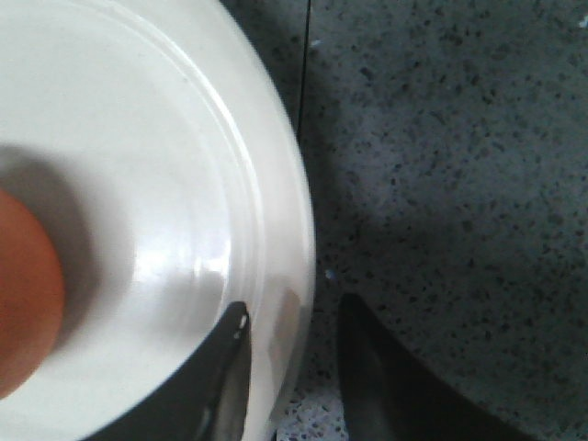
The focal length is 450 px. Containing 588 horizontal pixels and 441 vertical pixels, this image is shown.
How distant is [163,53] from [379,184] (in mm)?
77

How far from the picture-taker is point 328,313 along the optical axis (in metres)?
0.145

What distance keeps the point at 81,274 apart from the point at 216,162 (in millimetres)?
61

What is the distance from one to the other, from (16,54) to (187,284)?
0.305 feet

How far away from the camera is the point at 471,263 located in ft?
0.455

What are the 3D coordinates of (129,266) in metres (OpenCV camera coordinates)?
(-0.053, 0.019, 0.149)

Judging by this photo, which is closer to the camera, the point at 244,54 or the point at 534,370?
the point at 244,54

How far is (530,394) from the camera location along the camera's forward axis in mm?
139

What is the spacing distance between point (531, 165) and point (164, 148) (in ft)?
0.367

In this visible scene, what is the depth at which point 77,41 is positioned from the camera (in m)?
0.144

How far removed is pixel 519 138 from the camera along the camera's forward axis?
135 millimetres

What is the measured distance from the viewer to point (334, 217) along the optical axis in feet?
0.470

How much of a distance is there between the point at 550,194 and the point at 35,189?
0.163m

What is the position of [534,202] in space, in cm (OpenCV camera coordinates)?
(7.2, -0.2, 13.6)

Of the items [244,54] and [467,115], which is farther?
[467,115]

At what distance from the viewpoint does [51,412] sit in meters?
0.155

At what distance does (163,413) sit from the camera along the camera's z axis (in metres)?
0.068

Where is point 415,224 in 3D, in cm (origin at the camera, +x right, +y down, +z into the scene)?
(3.9, 0.5, 14.0)

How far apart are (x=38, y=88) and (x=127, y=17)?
0.040 meters

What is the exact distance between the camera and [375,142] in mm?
140

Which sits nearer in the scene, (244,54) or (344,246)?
(244,54)
